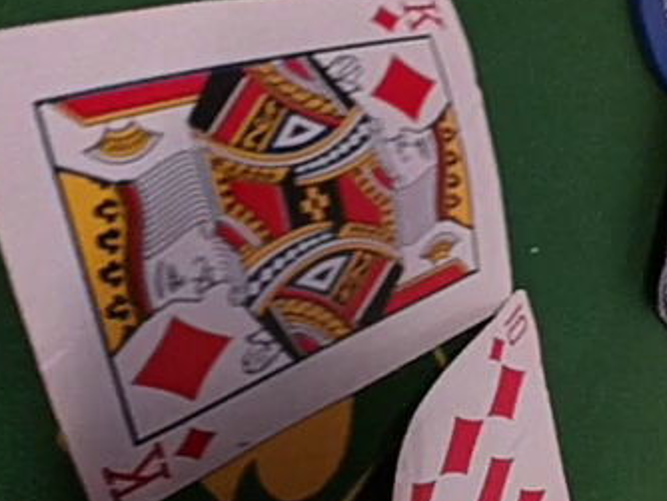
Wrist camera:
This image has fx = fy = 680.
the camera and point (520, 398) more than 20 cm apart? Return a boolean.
false
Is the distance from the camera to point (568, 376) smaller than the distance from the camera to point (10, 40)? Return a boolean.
false
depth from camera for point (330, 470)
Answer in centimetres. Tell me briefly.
Relative to the camera, point (330, 470) sits at a depth of 10.1 cm.
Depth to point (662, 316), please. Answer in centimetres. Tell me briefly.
The depth of point (662, 316) is 16.6 cm.
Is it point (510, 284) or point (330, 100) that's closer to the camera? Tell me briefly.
Out of point (510, 284) and point (330, 100), closest to the camera is point (330, 100).
